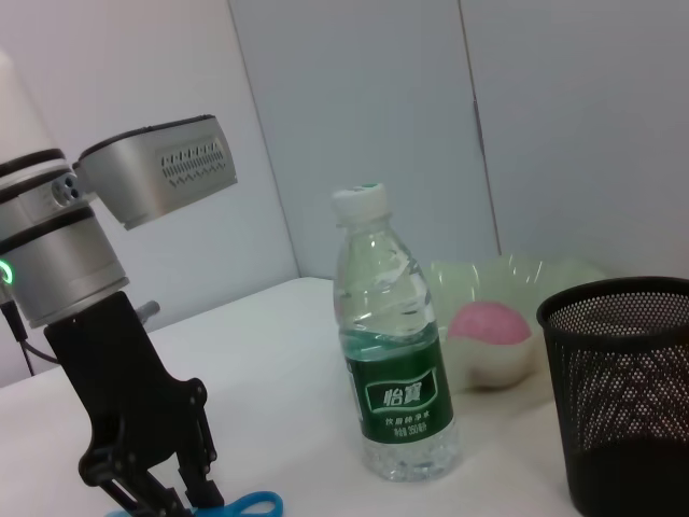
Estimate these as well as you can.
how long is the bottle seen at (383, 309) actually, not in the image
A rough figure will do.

about 18cm

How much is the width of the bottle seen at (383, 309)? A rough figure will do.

about 6cm

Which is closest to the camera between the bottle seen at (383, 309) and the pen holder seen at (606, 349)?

the pen holder

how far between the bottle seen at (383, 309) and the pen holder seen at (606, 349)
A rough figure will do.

about 12cm

